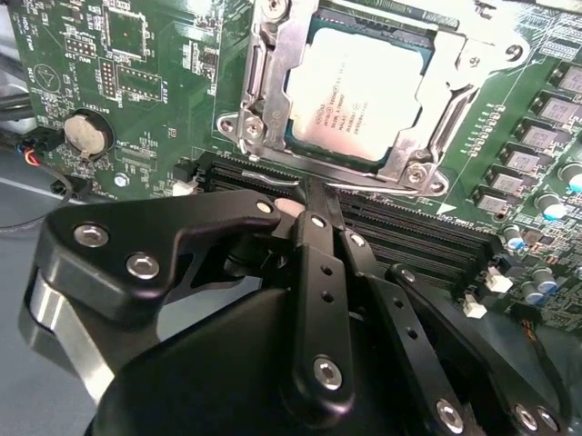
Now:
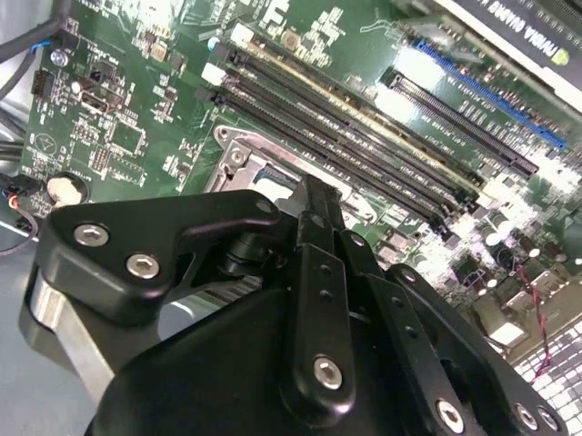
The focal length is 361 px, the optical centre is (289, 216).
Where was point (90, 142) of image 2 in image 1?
[89, 56]
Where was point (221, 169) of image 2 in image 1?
[256, 36]
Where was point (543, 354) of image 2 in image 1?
out of view
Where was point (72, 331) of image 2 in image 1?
on the gripper
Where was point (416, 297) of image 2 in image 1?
on the gripper
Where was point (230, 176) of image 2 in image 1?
[273, 47]
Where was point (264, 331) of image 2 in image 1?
on the gripper
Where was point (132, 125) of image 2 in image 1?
[126, 11]
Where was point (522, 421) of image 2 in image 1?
on the gripper
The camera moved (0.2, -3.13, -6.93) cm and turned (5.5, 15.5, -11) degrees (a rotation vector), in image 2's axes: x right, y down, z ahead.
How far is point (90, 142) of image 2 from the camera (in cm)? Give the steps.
In image 1: (89, 56)
Lens distortion: small
Without the rotation = (89, 56) rotated by (-5.5, -15.5, 11) degrees = (-10, 19)
Shift in y = 19 - 142 = -123 px
Pixels from centre = 19 - 216 = -197 px
Depth = (focal length * move down - pixels from centre * move ahead) / shift = (361 * (-3.13) - (-197) * (-6.93)) / (-123) = (-1129.93 - 1365.21) / (-123) = -2495.14 / (-123) = 20.3 cm
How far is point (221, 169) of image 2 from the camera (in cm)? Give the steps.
In image 1: (256, 36)
Lens distortion: small
Without the rotation = (256, 36) rotated by (-5.5, -15.5, 11) degrees = (190, 57)
Shift in y = 57 - 169 = -112 px
Pixels from centre = 57 - 216 = -159 px
Depth = (focal length * move down - pixels from centre * move ahead) / shift = (361 * (-3.13) - (-159) * (-6.93)) / (-112) = (-1129.93 - 1101.87) / (-112) = -2231.8 / (-112) = 19.9 cm
